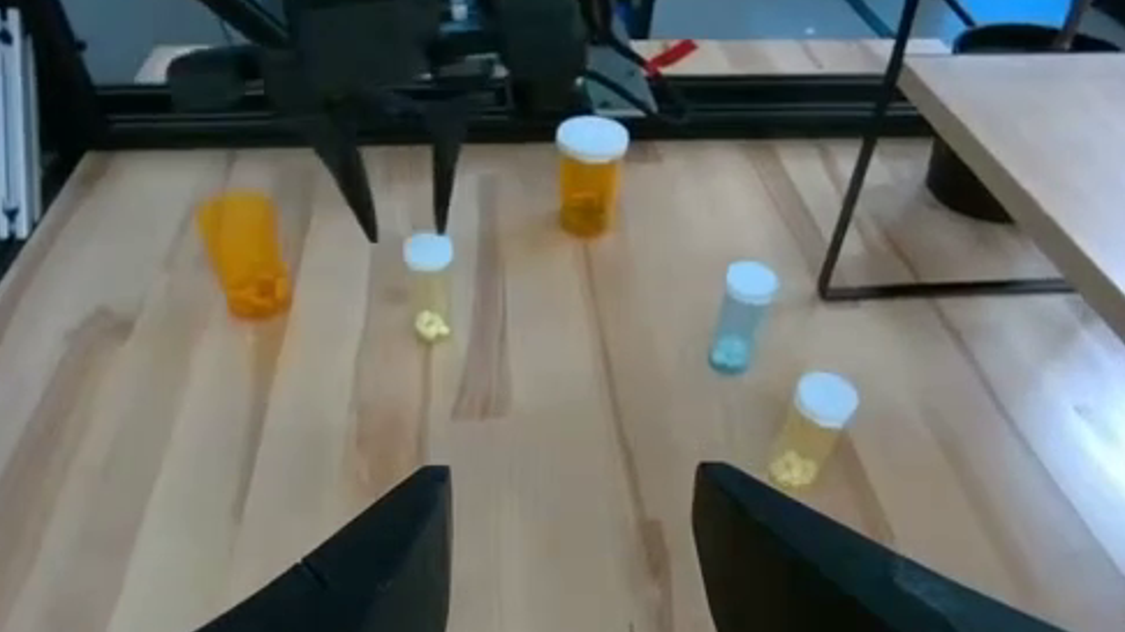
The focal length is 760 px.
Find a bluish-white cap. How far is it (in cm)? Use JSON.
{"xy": [751, 285], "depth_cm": 38.3}
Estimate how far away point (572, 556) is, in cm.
34.3
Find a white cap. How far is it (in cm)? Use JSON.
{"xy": [593, 137], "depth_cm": 47.5}
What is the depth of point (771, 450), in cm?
38.3
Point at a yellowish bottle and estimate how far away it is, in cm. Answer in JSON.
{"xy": [825, 406], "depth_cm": 32.8}
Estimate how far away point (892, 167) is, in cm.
57.7
